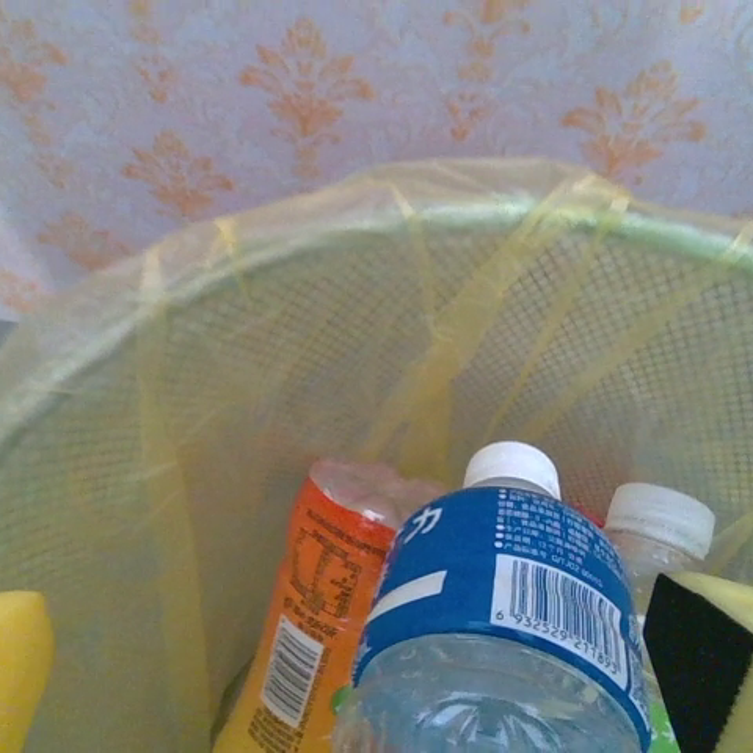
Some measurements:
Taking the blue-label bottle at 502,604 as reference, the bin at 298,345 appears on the left side in the photo.
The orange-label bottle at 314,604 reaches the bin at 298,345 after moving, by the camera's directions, 3 mm left, 81 mm up and 31 mm back.
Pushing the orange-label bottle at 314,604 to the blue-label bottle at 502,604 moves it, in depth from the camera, closer
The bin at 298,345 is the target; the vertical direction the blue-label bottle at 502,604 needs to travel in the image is up.
